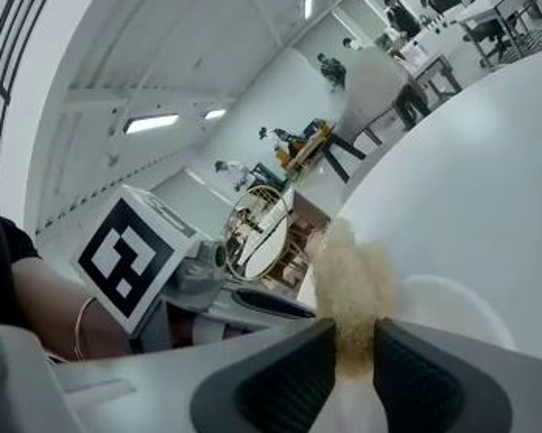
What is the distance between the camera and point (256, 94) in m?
5.974

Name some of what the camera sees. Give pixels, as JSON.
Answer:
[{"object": "sponge", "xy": [351, 268]}]

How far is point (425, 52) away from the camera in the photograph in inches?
42.49

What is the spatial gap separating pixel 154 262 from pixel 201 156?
7184mm

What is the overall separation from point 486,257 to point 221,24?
4299 mm

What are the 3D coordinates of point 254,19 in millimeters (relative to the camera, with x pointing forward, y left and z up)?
(3646, 546, 3479)

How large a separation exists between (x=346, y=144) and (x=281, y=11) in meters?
4.702

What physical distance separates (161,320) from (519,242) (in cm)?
22.5

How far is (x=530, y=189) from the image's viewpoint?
0.300 ft

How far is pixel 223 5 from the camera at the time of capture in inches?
106.57

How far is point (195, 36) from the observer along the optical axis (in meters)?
2.933

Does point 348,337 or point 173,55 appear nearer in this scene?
point 348,337

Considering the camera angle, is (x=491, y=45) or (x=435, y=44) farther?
(x=435, y=44)

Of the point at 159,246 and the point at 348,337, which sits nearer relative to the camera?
the point at 348,337

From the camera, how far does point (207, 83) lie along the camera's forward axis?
4.610m

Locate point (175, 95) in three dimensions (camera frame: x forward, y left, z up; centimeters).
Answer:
(387.1, 171.0, 196.5)

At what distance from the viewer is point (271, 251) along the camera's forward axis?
1357 millimetres

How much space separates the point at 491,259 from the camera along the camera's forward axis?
0.100 meters
